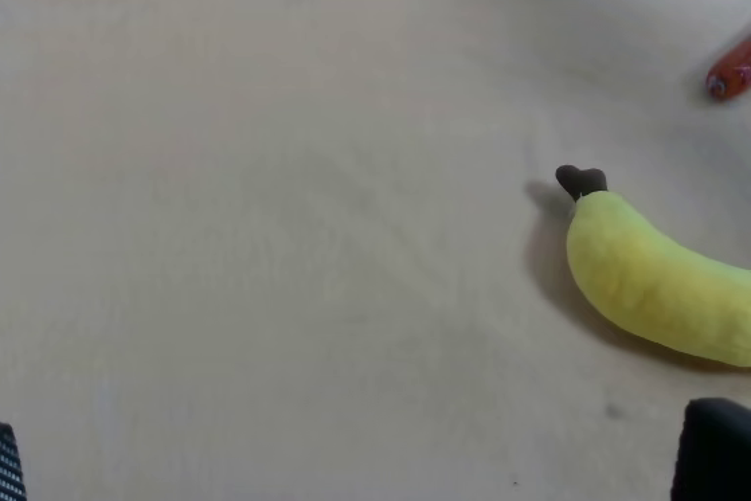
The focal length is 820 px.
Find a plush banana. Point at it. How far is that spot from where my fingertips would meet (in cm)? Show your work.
Where the fingertips would meet: pixel (349, 470), depth ≈ 12.0 cm
Plush banana: pixel (680, 298), depth ≈ 38.8 cm
Ahead = object depth − fingertip depth = 38.8 − 12.0 = 26.8 cm
Right of the fingertips ≈ 16.3 cm
Down from the fingertips ≈ -1.9 cm
Straight-line distance = √(ahead² + right² + down²) = √(26.8² + 16.3² + (-1.9)²) = 31.4 cm
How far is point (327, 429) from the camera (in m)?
0.387
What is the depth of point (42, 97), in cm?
50.2
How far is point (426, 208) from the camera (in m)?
0.467
